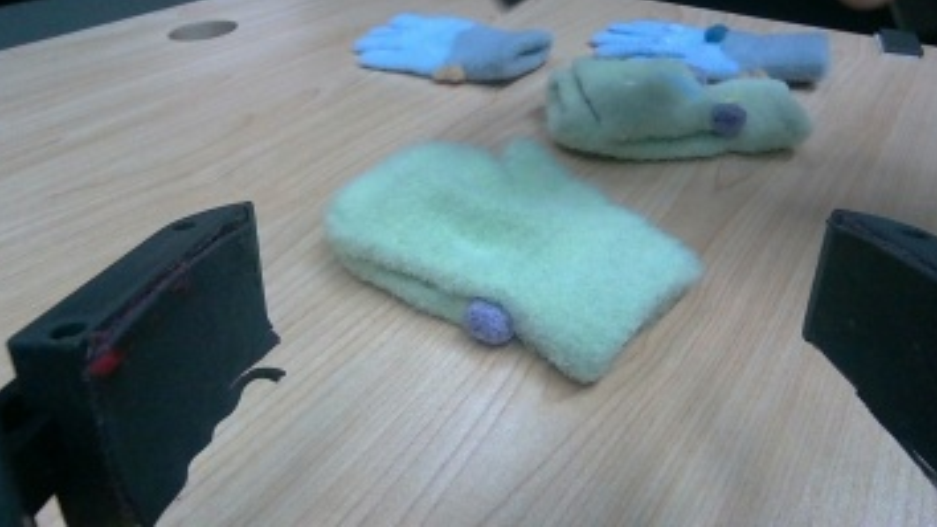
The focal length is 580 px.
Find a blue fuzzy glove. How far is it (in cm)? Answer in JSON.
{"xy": [726, 54], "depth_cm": 33.1}
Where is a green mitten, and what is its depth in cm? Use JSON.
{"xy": [475, 231], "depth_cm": 18.9}
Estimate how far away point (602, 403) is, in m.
0.15
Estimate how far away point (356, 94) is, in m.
0.33
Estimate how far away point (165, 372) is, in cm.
6.8
